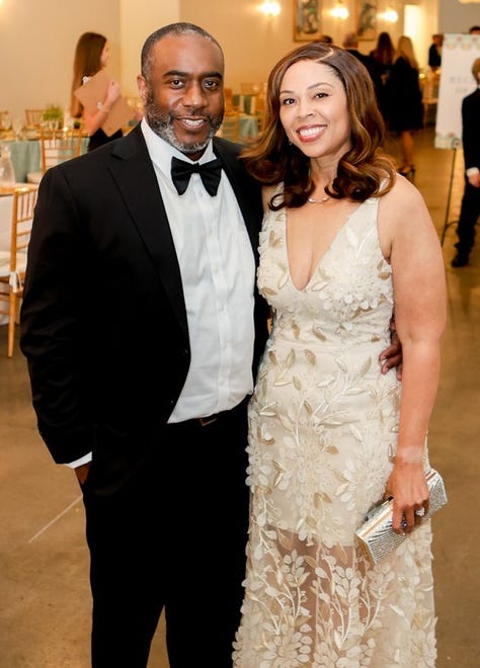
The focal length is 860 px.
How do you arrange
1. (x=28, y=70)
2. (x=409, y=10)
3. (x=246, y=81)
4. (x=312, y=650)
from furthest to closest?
(x=409, y=10) > (x=246, y=81) > (x=28, y=70) > (x=312, y=650)

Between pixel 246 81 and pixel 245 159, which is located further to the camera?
pixel 246 81

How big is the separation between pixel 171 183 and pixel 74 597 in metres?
1.53

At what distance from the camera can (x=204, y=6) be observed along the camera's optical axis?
13930 millimetres

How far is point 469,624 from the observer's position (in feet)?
8.54

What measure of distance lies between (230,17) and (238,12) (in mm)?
288

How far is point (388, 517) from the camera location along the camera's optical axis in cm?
184

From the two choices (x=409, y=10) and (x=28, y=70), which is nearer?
(x=28, y=70)

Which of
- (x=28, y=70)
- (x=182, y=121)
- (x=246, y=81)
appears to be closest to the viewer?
(x=182, y=121)

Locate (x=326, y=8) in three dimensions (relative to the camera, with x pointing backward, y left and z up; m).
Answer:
(-17.53, -1.77, 6.64)

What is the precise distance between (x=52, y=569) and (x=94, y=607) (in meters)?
0.96

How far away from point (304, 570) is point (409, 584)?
0.25 meters

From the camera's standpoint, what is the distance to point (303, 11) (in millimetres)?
16734

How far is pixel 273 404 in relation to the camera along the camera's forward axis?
1930 mm

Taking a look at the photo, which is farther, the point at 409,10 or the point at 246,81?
the point at 409,10

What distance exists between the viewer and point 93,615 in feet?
6.55

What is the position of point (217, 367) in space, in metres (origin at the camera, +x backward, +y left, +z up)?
(-1.85, 0.05, -0.07)

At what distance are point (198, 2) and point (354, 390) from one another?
1314cm

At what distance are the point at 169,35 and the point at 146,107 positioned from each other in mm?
150

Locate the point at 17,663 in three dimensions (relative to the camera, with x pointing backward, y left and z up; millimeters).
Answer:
(-2443, 632, -937)

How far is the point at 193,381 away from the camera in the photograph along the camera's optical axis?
6.03 feet

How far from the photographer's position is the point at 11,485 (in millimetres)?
3506

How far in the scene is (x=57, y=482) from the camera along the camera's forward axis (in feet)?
11.6
